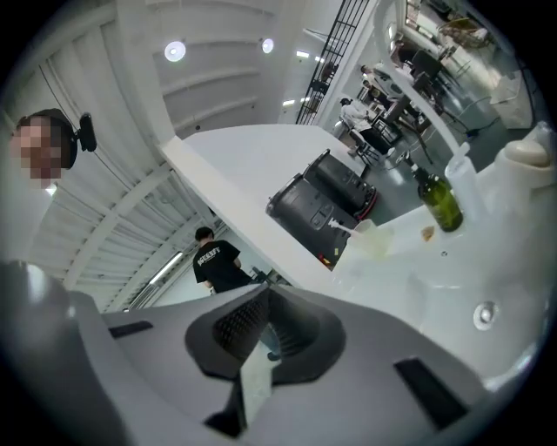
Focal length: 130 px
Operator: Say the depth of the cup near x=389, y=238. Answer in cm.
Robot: It's roughly 30.2cm from the lens.
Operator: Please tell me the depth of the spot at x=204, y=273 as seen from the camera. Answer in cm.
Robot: Somewhere near 124.9cm.
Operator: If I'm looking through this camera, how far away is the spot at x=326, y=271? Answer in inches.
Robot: About 36.9in.
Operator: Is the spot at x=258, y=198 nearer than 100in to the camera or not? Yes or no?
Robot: yes
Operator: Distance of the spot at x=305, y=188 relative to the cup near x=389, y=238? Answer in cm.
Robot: approx 115.7cm
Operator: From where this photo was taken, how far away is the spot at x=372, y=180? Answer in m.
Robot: Maybe 2.189m.
